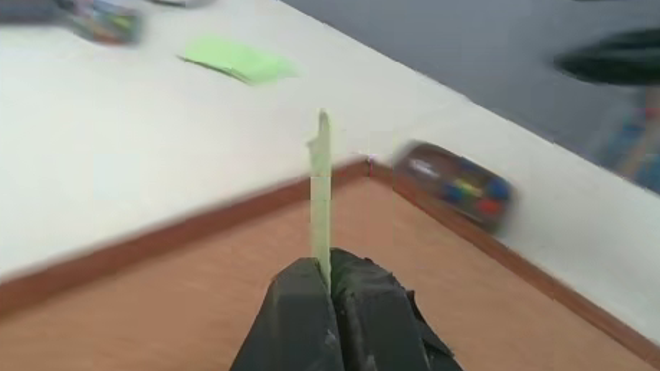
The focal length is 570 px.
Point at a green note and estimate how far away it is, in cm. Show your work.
Position in the image: (246, 63)
Endpoints: (189, 46), (283, 76)
Size in pixels = √((283 − 189)² + (76 − 46)²) = 99 px
True size ≈ 9.2 cm
Depth = focal length × true size / size in pixels = 570 × 9.2 / 99 = 53.0 cm
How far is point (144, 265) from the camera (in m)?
0.25
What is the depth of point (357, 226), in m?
0.33
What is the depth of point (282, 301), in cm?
7.5
